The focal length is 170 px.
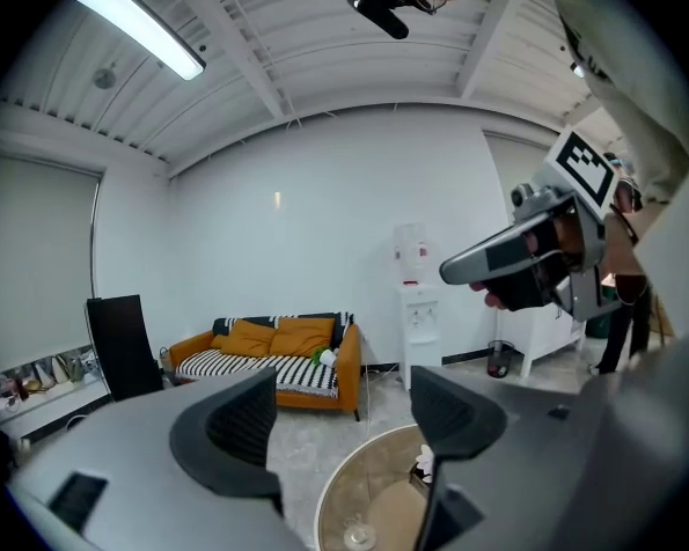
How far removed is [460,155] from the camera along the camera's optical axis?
1.452 metres

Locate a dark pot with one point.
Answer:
[424,463]

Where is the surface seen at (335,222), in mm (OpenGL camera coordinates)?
(-90, 507, -1646)

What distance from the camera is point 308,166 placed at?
1664 mm

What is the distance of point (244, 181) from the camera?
176.7cm

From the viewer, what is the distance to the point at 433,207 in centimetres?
152.1

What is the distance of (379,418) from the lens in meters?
1.024

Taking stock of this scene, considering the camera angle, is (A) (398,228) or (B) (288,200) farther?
(B) (288,200)

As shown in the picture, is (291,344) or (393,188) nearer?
(291,344)

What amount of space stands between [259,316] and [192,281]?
1159 millimetres

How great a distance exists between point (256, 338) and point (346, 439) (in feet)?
3.785

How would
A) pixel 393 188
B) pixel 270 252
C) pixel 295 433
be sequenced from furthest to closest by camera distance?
pixel 270 252 > pixel 393 188 > pixel 295 433

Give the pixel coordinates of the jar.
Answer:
[357,537]

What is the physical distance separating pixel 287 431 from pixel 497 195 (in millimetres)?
2869

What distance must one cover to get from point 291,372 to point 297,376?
82 millimetres

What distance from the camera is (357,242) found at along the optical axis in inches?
63.97

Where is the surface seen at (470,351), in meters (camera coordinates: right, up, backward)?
(1.328, -0.790, -1.504)

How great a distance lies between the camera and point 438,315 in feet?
4.082

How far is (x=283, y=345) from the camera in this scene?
4.643ft
